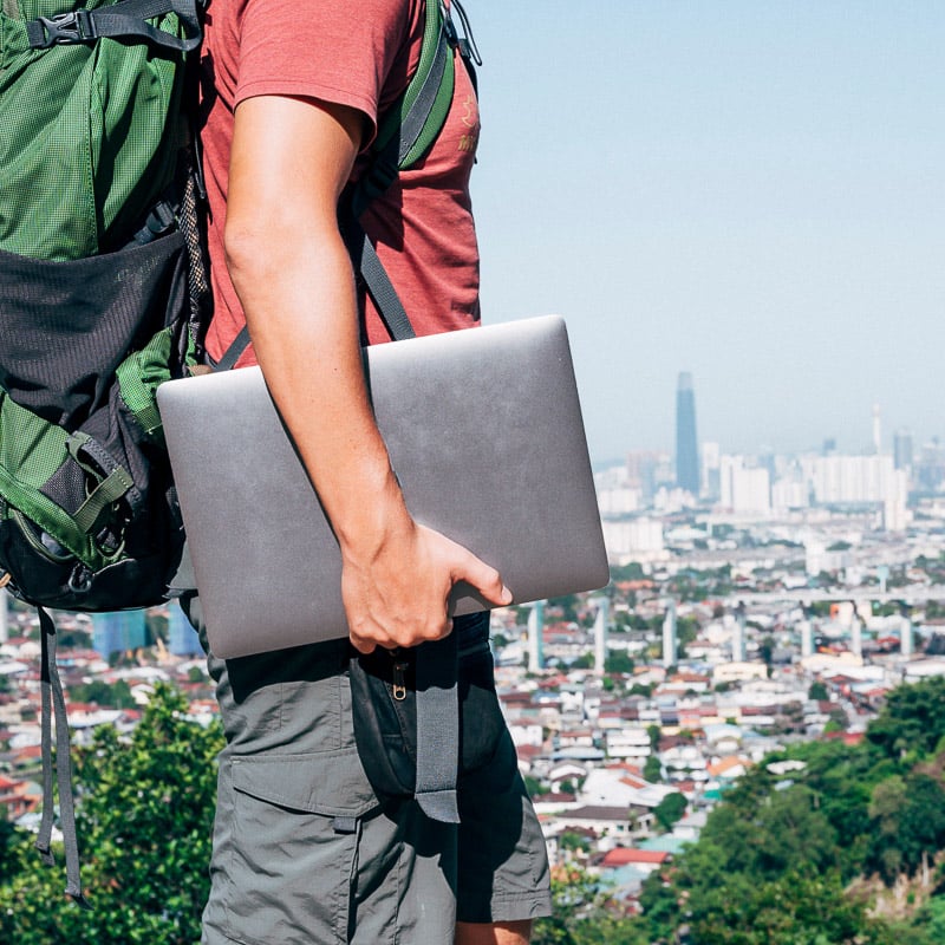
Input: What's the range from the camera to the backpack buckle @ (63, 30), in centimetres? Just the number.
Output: 182
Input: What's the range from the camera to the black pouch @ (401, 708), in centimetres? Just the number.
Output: 185
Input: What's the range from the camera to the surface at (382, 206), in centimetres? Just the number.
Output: 188
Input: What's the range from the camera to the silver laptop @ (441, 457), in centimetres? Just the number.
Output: 180
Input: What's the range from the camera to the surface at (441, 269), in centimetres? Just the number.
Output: 193
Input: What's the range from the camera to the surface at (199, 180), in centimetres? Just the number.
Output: 194
